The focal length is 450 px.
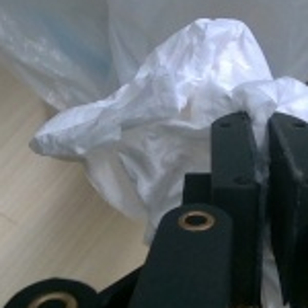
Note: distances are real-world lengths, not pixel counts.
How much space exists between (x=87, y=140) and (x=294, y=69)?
0.451 feet

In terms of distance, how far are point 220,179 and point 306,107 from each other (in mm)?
54

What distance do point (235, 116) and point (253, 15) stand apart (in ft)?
0.29

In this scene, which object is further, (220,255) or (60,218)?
(60,218)

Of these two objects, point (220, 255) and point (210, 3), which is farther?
point (210, 3)

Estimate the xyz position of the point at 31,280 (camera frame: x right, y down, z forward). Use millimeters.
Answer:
(-79, 83, 316)

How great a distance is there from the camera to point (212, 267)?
0.201 ft

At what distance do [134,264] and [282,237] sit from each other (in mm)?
250

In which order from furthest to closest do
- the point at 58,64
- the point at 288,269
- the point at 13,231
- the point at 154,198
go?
the point at 13,231
the point at 58,64
the point at 154,198
the point at 288,269

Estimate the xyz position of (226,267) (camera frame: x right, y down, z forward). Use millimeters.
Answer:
(10, 15, 61)

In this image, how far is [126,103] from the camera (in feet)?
0.45

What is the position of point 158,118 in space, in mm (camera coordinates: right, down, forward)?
(2, -10, 128)

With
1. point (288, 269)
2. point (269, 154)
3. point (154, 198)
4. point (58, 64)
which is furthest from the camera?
point (58, 64)

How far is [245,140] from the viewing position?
94mm

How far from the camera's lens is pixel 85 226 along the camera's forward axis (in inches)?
13.24

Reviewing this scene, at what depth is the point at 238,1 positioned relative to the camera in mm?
179

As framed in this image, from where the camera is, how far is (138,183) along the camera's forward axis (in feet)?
0.46

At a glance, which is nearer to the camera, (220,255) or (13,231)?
(220,255)

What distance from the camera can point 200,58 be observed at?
0.14 meters

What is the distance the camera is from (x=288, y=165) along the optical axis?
0.08 metres

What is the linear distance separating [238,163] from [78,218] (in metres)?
0.27

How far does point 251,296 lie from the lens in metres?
0.08

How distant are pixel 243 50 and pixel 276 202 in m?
0.07
